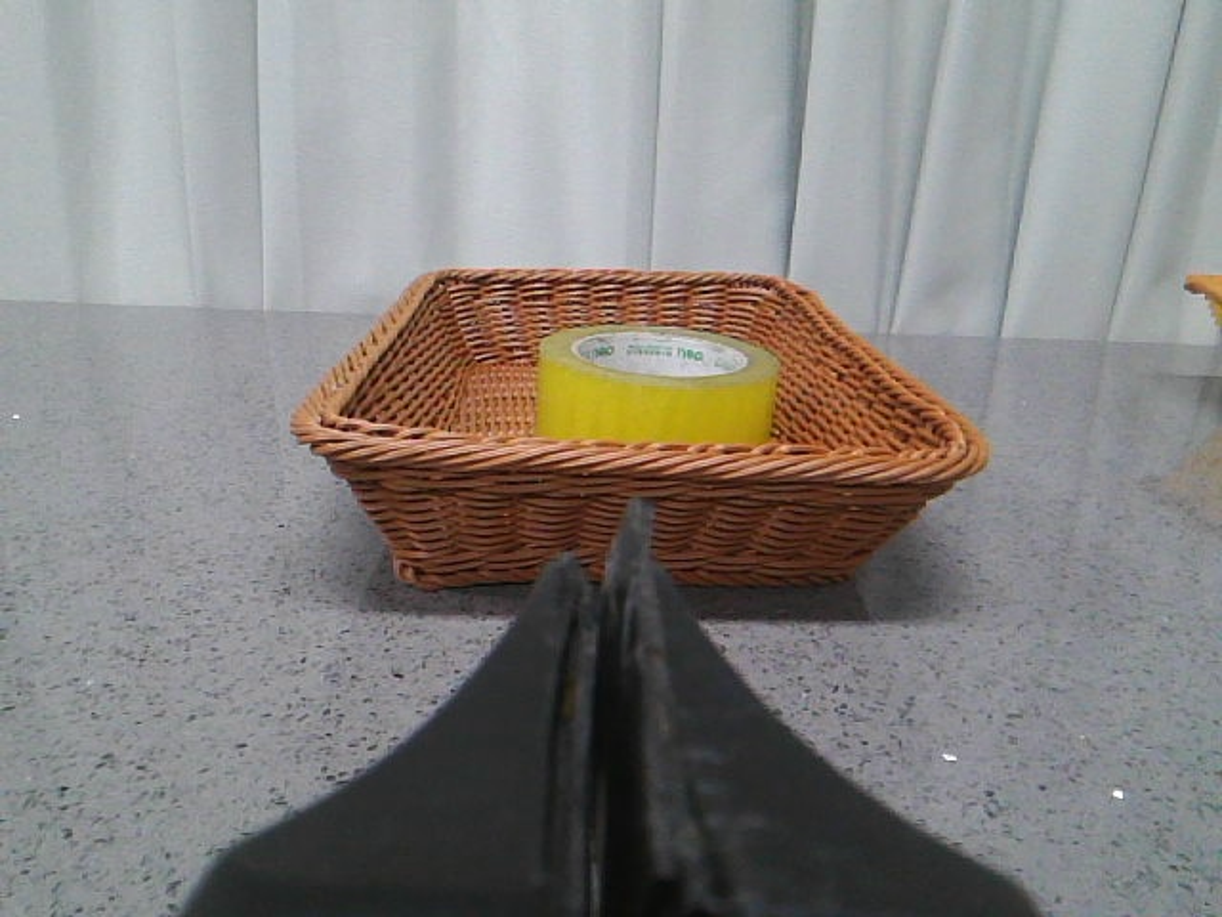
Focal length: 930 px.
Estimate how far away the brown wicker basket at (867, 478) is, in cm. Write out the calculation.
Real size ≈ 24.0 cm
Edge pixels: (293, 430), (968, 423)
Size in the image = √((968 − 293)² + (430 − 423)²) = 675 px
Depth = focal length × real size ÷ size in the image = 930 × 24.0 ÷ 675 = 33.1 cm
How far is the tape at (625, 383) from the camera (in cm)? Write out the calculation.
Real size ≈ 10.3 cm
Edge pixels: (539, 380), (774, 387)
Size in the image = √((774 − 539)² + (387 − 380)²) = 235 px
Depth = focal length × real size ÷ size in the image = 930 × 10.3 ÷ 235 = 40.8 cm
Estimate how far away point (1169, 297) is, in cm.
81.1
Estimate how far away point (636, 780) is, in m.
0.075
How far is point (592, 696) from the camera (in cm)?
9.5
